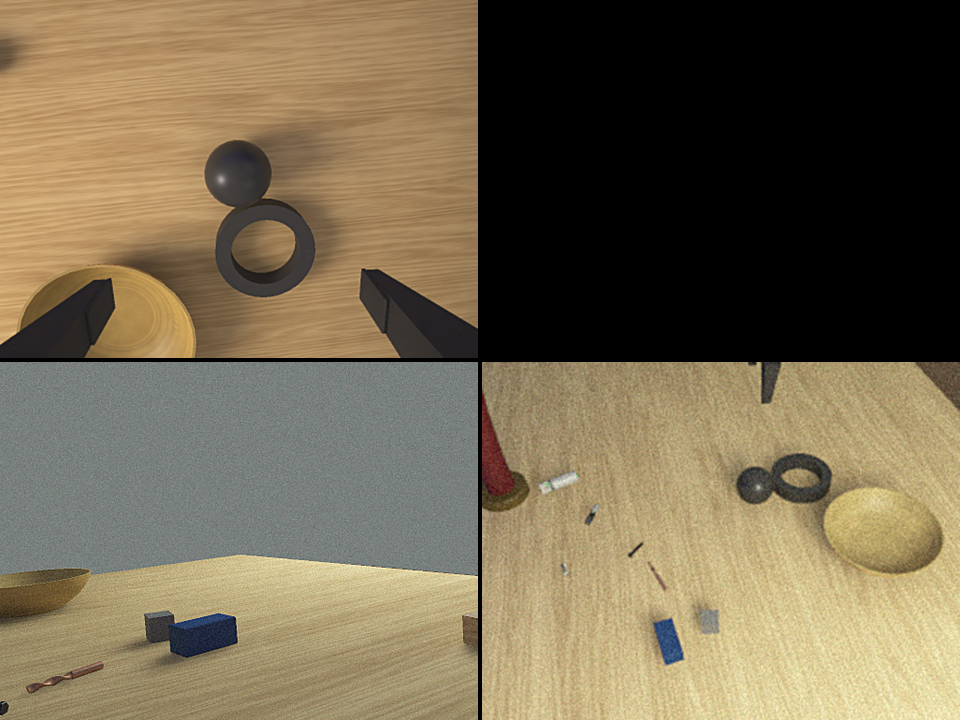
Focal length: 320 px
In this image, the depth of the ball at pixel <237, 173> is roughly 0.285 metres.
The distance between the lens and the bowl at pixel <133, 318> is 0.383 metres.
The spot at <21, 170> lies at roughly 0.339 metres from the camera.
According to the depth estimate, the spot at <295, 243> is 0.375 metres from the camera.
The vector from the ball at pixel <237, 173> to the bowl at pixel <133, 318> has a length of 0.233 metres.
